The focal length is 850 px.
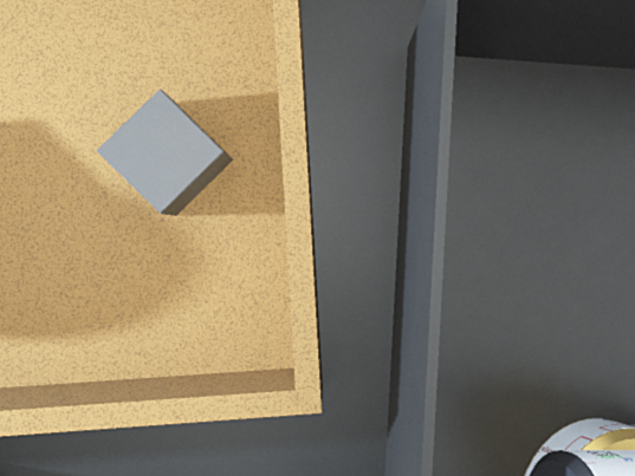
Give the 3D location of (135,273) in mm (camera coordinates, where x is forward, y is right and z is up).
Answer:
(485, -101, -20)

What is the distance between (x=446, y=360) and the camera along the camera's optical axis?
0.483 m

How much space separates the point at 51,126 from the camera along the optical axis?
485 mm

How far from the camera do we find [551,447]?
395 mm

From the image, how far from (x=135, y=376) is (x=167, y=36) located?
7.50 inches

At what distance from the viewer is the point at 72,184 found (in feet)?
1.592

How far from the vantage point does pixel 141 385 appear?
459mm

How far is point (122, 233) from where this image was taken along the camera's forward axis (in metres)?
0.485

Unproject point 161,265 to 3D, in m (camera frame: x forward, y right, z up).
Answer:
(0.485, -0.086, -0.015)

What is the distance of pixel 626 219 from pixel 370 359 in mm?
170

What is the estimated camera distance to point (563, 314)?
18.96 inches

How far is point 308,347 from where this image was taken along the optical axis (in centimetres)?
41.2

